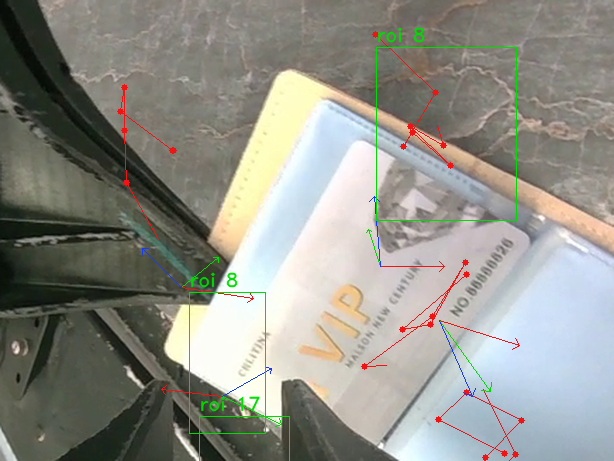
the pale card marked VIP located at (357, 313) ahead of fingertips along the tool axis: 3.3 cm.
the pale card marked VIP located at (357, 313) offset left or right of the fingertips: Right by 3.7 cm.
